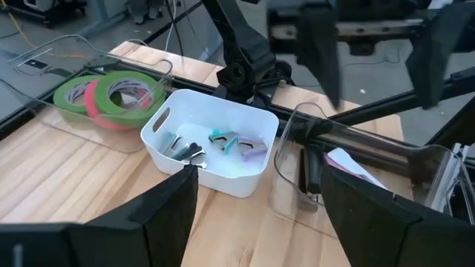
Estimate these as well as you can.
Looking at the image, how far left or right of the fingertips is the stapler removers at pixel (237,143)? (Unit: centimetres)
left by 1.4 centimetres
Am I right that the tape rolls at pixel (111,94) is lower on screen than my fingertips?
no
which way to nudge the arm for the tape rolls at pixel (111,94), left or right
left
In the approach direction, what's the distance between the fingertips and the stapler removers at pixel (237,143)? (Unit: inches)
~12.6 inches
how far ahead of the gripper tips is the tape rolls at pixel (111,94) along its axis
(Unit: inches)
~13.5 inches
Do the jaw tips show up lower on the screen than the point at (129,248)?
no
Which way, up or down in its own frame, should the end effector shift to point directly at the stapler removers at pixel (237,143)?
down
